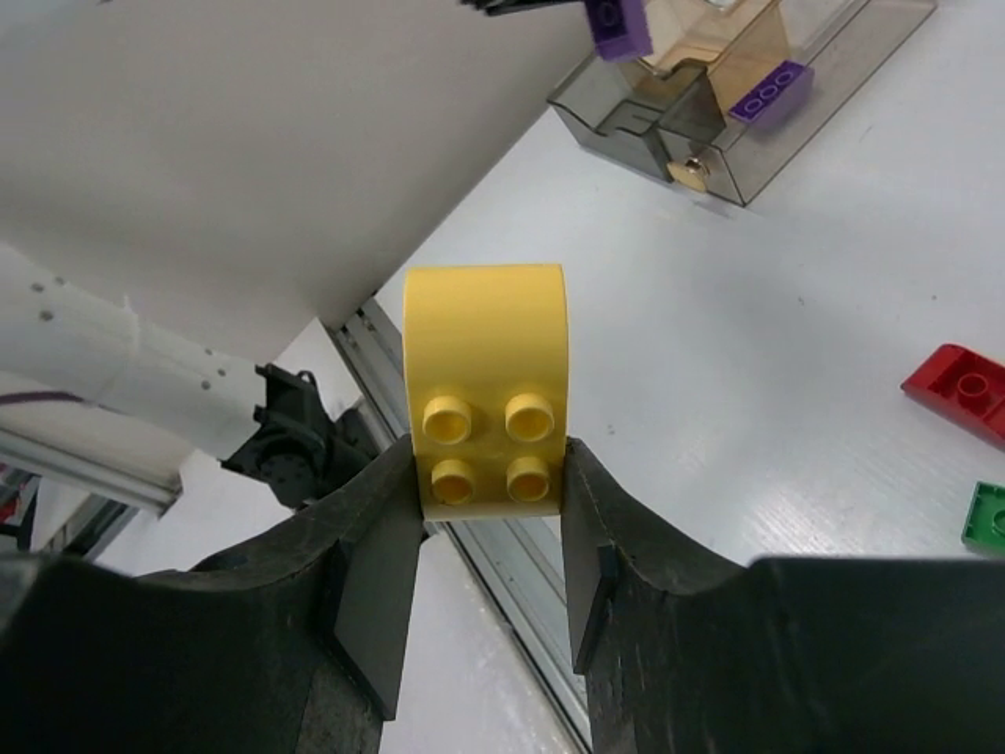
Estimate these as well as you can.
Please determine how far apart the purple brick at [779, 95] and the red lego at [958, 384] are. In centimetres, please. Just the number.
29.4
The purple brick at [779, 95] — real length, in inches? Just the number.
2.5
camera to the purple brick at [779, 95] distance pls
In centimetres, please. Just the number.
50.1
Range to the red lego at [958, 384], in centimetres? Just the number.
32.3
